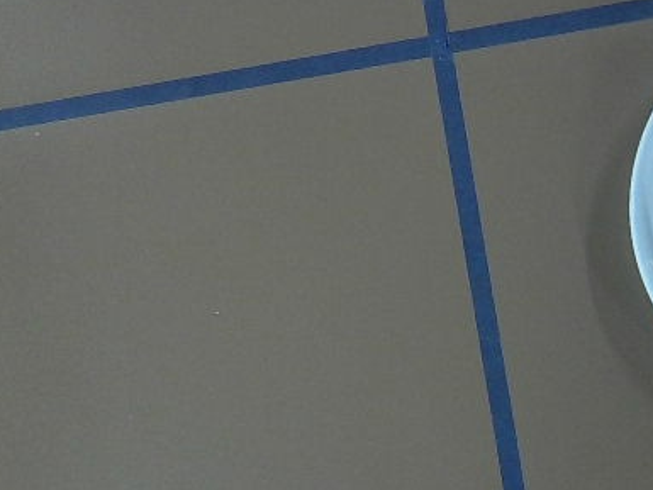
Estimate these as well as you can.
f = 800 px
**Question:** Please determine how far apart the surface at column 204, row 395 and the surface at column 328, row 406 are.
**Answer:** 2.4 in

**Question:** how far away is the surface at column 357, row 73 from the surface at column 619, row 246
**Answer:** 6.0 in

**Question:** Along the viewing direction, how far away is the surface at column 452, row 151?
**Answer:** 15.2 in

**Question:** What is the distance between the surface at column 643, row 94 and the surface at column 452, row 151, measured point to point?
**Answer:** 3.8 in

